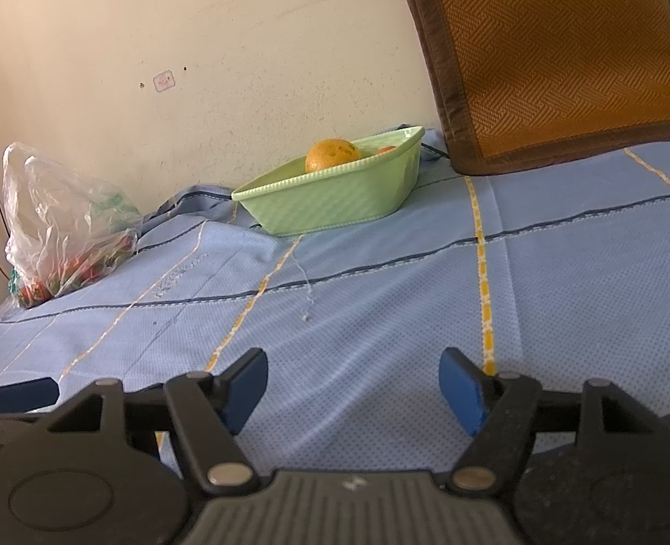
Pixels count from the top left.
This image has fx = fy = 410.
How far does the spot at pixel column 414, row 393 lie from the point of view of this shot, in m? 0.165
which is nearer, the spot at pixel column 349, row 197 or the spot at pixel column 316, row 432 spot at pixel column 316, row 432
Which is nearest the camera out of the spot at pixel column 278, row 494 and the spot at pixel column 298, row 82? spot at pixel column 278, row 494
